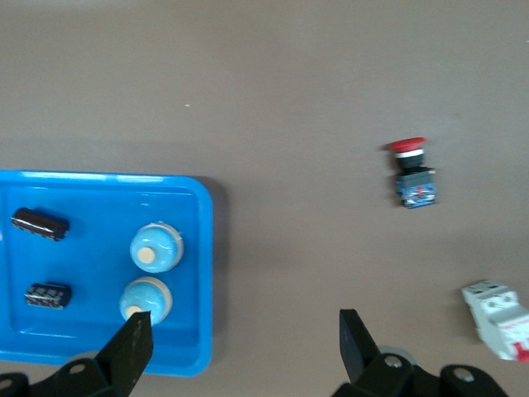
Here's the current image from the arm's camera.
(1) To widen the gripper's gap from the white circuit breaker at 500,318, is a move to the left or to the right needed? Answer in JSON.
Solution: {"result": "left"}
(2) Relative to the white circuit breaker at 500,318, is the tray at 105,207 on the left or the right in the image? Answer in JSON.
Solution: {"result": "left"}
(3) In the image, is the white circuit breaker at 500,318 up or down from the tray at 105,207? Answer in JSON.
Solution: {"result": "down"}
